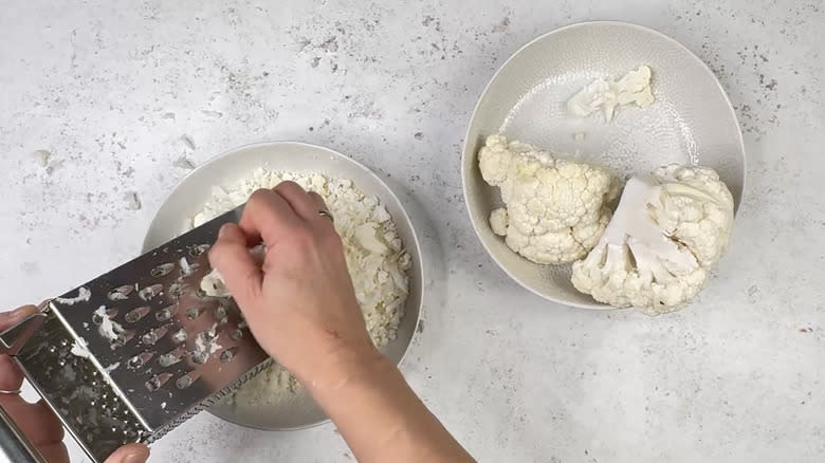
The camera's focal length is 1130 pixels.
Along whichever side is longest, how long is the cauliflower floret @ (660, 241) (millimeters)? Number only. 122
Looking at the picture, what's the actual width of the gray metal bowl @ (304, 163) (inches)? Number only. 8.4
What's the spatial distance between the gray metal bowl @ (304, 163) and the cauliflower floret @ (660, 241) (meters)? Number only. 0.273
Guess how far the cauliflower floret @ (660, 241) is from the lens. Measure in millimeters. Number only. 815
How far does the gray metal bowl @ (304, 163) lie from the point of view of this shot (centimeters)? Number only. 86.7
